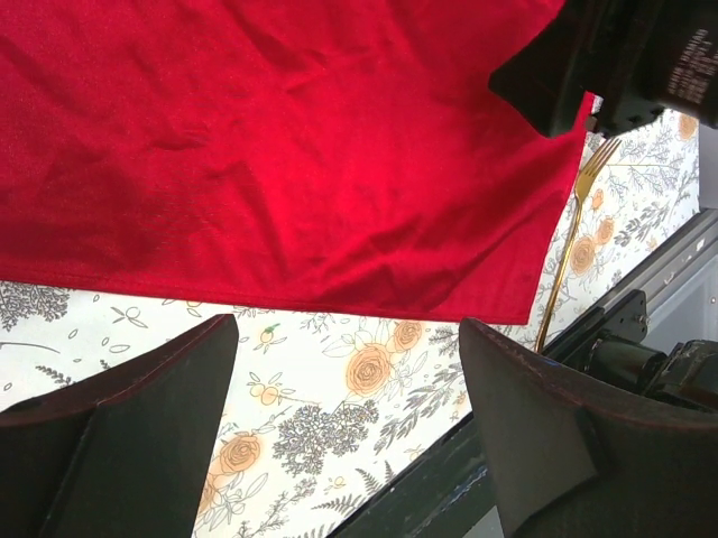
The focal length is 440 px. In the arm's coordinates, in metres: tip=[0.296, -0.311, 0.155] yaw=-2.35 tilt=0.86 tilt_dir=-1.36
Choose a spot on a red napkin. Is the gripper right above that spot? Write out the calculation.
Red napkin: pixel (307, 154)
Where the gripper would land: (229, 268)
Offset right in the picture ≈ 0.050 m
Offset up in the picture ≈ 0.066 m
Picture right, in the arm's axes = (cos(yaw), sin(yaw)) = (cos(-2.35), sin(-2.35)) = (-0.703, -0.711)
Picture up, in the arm's axes = (-sin(yaw), cos(yaw)) = (0.711, -0.703)
Move = offset right × picture right + offset up × picture up = 0.050 × (-0.703, -0.711) + 0.066 × (0.711, -0.703) = (0.012, -0.082) m
New position = tip + move = (0.296, -0.311) + (0.012, -0.082) = (0.308, -0.393) m
Distance to move = √(0.012² + (-0.082)²) = 0.083 m
Lined up (within 0.02 m)? 0.083 ≥ 0.02, so no
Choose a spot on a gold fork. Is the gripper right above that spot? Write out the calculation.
Gold fork: pixel (589, 173)
Where the gripper would land: (229, 268)
Offset right in the picture ≈ 0.339 m
Offset up in the picture ≈ 0.061 m
Picture right, in the arm's axes = (cos(yaw), sin(yaw)) = (cos(-2.35), sin(-2.35)) = (-0.703, -0.711)
Picture up, in the arm's axes = (-sin(yaw), cos(yaw)) = (0.711, -0.703)
Move = offset right × picture right + offset up × picture up = 0.339 × (-0.703, -0.711) + 0.061 × (0.711, -0.703) = (-0.195, -0.284) m
New position = tip + move = (0.296, -0.311) + (-0.195, -0.284) = (0.101, -0.595) m
Distance to move = √((-0.195)² + (-0.284)²) = 0.345 m
Lined up (within 0.02 m)? 0.345 ≥ 0.02, so no
